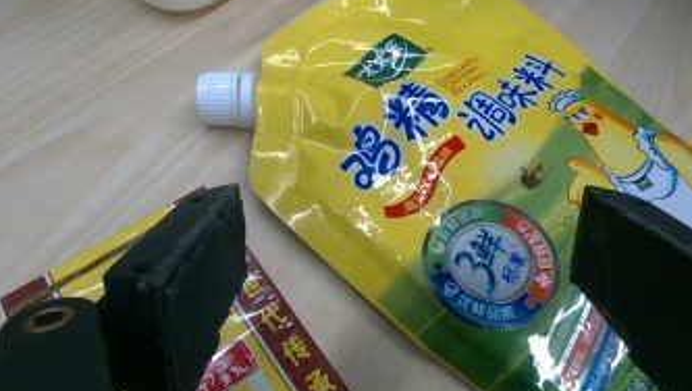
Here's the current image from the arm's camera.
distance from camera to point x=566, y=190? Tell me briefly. Point x=566, y=190 lies at roughly 15cm from the camera.
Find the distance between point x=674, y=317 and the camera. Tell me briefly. The camera sees point x=674, y=317 at a depth of 7cm.
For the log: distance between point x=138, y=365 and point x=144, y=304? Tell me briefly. The segment joining point x=138, y=365 and point x=144, y=304 has a length of 1cm.
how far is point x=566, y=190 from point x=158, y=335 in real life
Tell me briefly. The real-world distance between point x=158, y=335 and point x=566, y=190 is approximately 13cm.
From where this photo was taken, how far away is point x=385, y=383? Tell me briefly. In this image, the depth of point x=385, y=383 is roughly 14cm.
